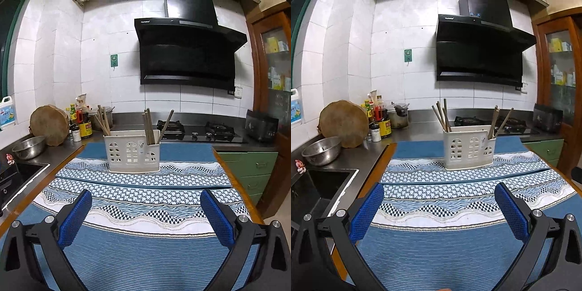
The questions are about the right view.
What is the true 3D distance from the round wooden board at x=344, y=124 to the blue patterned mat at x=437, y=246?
Estimated: 798mm.
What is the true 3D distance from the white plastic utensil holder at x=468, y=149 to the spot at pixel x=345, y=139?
Estimated: 734mm.
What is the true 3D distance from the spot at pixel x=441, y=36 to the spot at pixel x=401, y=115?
Estimated: 759mm.
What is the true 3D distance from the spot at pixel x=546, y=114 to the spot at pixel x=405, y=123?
Estimated: 1263mm.
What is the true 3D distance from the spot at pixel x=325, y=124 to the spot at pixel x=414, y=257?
Estimated: 892mm.
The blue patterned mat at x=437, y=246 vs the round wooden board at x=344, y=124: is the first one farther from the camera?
no
